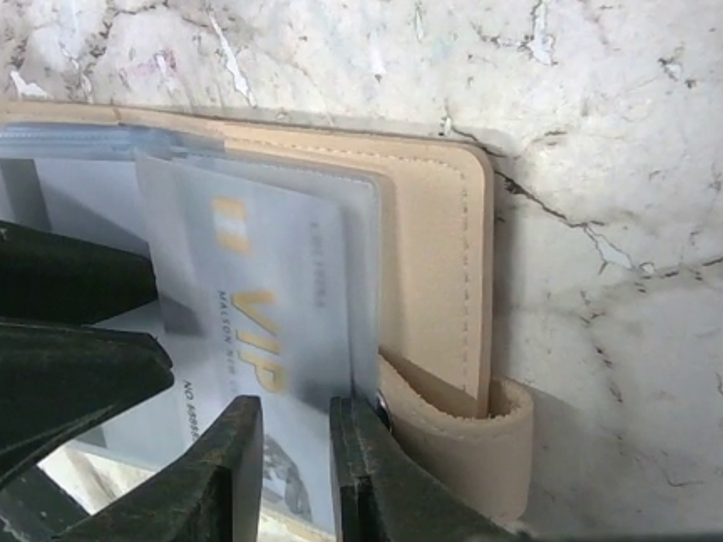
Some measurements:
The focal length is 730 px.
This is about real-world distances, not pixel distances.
| point column 658, row 492 to point column 181, row 524 dist | 7.7 centimeters |
| point column 429, row 532 to point column 4, row 117 dist | 19.1 centimeters |
| point column 435, row 342 to point column 546, row 333 dist | 1.9 centimeters |
| depth of point column 429, row 532 | 7.7 centimeters |
| point column 546, row 333 distance from viewpoint | 11.9 centimeters |
